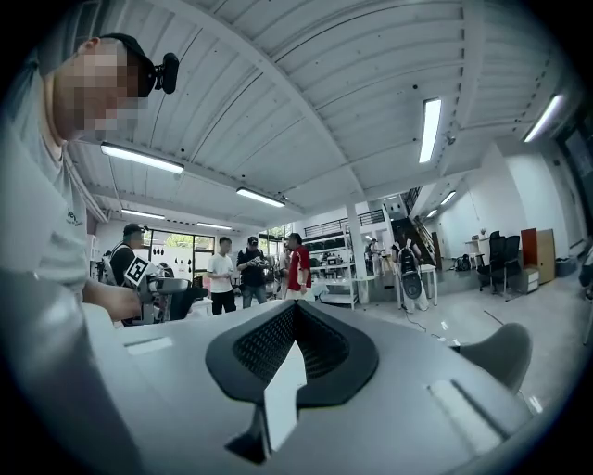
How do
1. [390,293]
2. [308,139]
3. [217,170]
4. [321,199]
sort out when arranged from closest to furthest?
[308,139] → [217,170] → [390,293] → [321,199]

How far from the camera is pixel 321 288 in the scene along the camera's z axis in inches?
117.48

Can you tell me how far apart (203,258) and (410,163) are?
7.319m

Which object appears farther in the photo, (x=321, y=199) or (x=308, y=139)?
(x=321, y=199)

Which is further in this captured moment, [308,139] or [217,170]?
[217,170]

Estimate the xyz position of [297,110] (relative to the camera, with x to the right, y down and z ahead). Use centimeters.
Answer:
(0.3, -147.2, 135.9)

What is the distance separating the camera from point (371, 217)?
28.106 ft

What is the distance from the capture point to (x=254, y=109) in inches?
50.51

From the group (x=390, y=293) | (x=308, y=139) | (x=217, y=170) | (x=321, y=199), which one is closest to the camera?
(x=308, y=139)

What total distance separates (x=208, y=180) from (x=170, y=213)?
8.344 ft

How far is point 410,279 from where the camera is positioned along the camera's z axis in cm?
196.2

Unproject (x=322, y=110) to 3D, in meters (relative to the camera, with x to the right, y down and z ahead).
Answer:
(0.307, -1.492, 1.364)

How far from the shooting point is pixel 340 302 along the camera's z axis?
9.810 ft

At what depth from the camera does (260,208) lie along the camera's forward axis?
4.177 m

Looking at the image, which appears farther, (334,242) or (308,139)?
(334,242)

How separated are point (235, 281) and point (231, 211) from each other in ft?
9.952

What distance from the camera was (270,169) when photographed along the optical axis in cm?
244.2

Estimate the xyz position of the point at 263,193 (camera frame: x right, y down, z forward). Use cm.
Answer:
(-82.1, -96.9, 325.0)

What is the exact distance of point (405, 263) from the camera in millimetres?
2058

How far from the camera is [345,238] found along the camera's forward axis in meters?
3.098

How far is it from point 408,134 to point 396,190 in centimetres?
167.5

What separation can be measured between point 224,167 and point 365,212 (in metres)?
8.742

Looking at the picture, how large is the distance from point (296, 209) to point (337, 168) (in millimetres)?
2038
